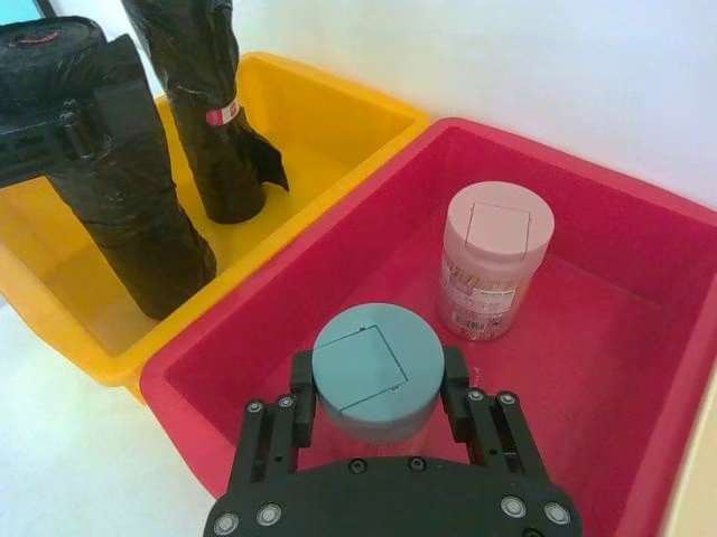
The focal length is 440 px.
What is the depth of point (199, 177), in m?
0.29
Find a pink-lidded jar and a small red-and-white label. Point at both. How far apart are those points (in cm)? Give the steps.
Pink-lidded jar: at (495, 257), depth ~ 19.7 cm
Small red-and-white label: at (222, 112), depth ~ 25.7 cm
Offset across the image ~ 16.6 cm
Depth offset = 25.7 - 19.7 = 6.0 cm
Distance = sqrt(offset across the image**2 + depth offset**2) = sqrt(16.6**2 + 6.0**2) = 17.7 cm
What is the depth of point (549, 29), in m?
0.23
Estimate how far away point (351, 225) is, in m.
0.24
